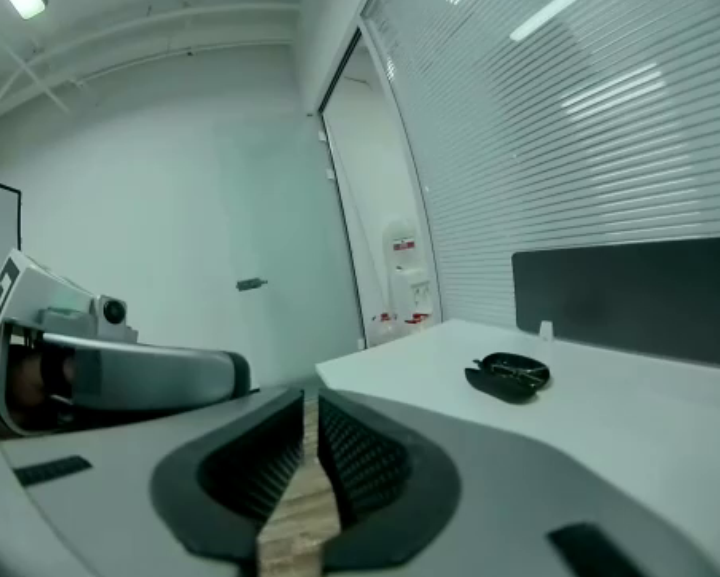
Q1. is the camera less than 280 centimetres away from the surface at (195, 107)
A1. yep

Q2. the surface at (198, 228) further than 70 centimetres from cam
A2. yep

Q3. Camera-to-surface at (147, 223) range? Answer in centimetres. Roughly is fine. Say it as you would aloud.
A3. one hundred twenty-two centimetres

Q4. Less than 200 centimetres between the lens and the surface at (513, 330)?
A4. yep

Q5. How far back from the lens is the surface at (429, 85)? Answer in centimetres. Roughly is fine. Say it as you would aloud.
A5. seventy-five centimetres

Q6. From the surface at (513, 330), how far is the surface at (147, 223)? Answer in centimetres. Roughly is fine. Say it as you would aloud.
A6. two hundred eight centimetres

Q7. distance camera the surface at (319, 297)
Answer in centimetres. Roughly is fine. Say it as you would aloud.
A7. one hundred sixty-nine centimetres

